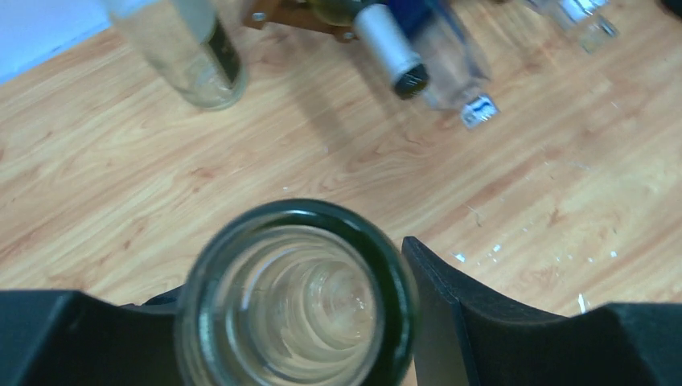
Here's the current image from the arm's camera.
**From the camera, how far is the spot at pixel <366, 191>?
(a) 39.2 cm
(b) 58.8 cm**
a

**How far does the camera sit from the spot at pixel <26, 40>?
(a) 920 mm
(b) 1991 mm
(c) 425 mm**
c

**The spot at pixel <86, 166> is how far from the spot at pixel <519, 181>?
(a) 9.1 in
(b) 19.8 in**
b

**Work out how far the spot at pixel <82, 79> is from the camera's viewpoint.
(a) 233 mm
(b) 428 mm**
b

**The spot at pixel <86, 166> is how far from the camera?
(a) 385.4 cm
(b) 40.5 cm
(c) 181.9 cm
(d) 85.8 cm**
b

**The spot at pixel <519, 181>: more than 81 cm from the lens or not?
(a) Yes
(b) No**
b

